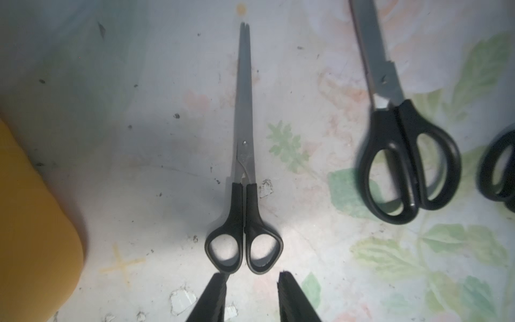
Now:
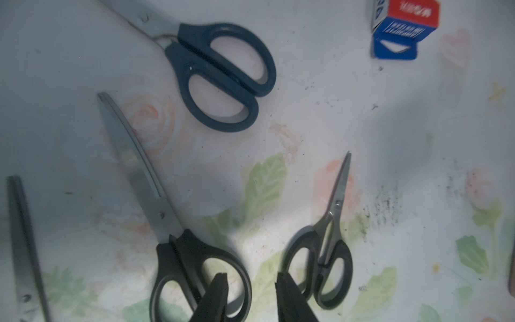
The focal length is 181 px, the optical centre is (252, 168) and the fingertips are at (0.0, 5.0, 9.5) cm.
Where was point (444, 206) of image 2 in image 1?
out of view
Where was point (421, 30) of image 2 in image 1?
out of view
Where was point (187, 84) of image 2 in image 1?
out of view
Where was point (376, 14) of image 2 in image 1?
out of view
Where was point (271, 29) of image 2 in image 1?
out of view
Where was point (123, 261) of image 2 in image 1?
[335, 126]
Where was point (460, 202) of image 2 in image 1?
out of view
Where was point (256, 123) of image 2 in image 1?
out of view
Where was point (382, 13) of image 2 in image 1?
out of view
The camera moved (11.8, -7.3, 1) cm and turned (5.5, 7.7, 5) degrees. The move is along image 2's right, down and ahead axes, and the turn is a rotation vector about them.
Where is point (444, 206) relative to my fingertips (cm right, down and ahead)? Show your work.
Same point in image 1: out of view, so can't triangulate
Depth by eye ~ 16.7 cm
Right of the camera ~ 17.8 cm
Down from the camera ~ 3.2 cm
From the fingertips = (right, down, depth) - fingertips = (17.8, 3.2, 16.7) - (0.0, 5.0, 9.5) = (17.8, -1.8, 7.2) cm
Between the fingers? no
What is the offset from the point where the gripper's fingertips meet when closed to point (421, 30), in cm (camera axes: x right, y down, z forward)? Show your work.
Same point in image 1: out of view, so can't triangulate
Depth by eye ~ 13.6 cm
Right of the camera ~ 12.7 cm
Down from the camera ~ -9.8 cm
From the fingertips = (right, down, depth) - fingertips = (12.7, -9.8, 13.6) - (0.0, 5.0, 9.5) = (12.7, -14.8, 4.1) cm
Between the fingers? no
